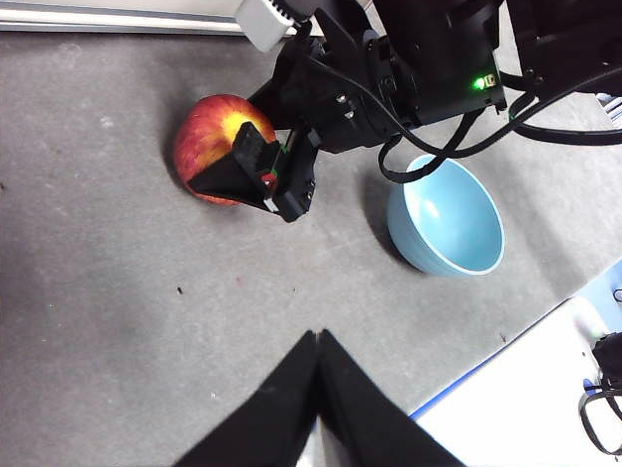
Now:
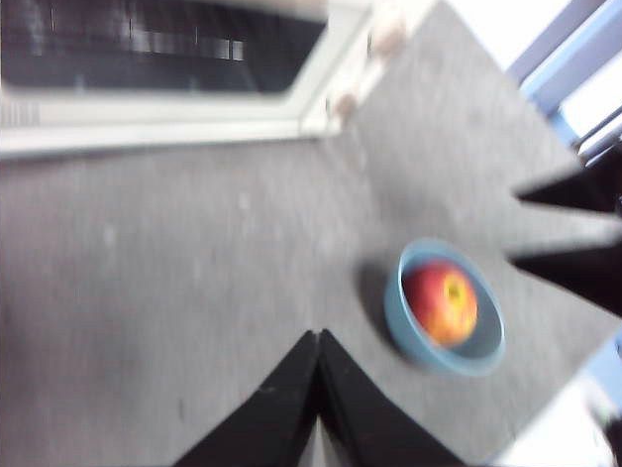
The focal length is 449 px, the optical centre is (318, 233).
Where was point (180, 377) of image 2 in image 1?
[180, 261]
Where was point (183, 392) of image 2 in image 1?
[183, 275]
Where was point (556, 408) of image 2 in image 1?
[546, 323]
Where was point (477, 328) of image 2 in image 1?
[476, 234]
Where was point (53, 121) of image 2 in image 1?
out of view
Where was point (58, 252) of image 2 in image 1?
[53, 129]
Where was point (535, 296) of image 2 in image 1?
[536, 218]
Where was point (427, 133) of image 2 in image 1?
hidden
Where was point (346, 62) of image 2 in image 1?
out of view
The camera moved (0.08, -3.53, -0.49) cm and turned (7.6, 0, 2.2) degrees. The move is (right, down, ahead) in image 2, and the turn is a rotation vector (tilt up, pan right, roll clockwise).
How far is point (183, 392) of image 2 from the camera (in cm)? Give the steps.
Match in image 1: (183, 275)
Lens distortion: small
With the camera's turn undone = (183, 275) rotated by (-7.6, 0, -2.2) degrees = (183, 342)
Disparity in y = 342 - 392 = -50 px
Pixels from centre = 342 - 233 = 109 px
Depth = (focal length × move down - pixels from centre × move ahead) / disparity = (449 × (-3.53) - 109 × (-0.49)) / (-50) = (-1584.97 - (-53.41)) / (-50) = -1531.56 / (-50) = 30.6 cm
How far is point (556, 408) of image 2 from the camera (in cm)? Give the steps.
Match in image 1: (546, 323)
Lens distortion: small
With the camera's turn undone = (546, 323) rotated by (-7.6, 0, -2.2) degrees = (559, 378)
Disparity in y = 378 - 408 = -30 px
Pixels from centre = 378 - 233 = 145 px
Depth = (focal length × move down - pixels from centre × move ahead) / disparity = (449 × (-3.53) - 145 × (-0.49)) / (-30) = (-1584.97 - (-71.05)) / (-30) = -1513.92 / (-30) = 50.5 cm
